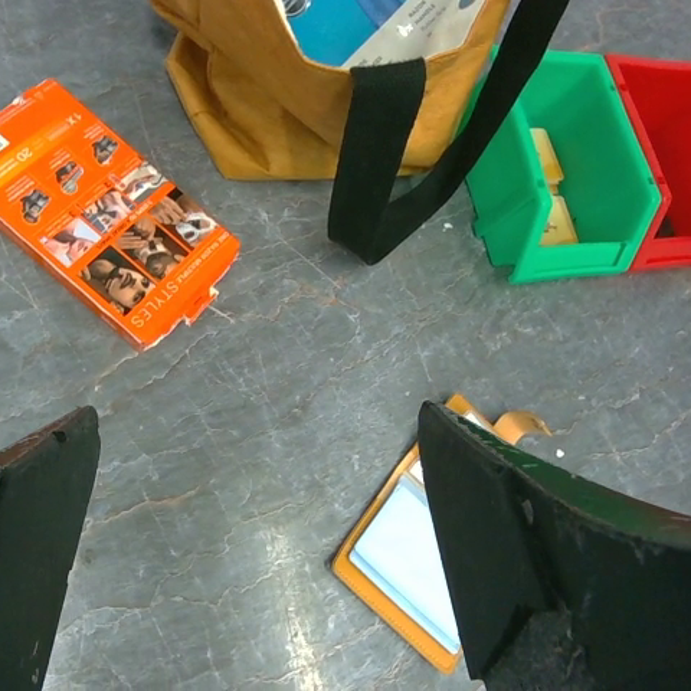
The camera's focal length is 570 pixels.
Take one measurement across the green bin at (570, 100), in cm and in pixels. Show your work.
True size ~ 13.4 cm
Edges: (475, 207), (636, 140)
Size in pixels = sqrt((636 - 475)**2 + (207 - 140)**2) = 174 px
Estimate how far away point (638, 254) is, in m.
0.467
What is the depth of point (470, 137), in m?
0.416
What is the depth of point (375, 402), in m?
0.406
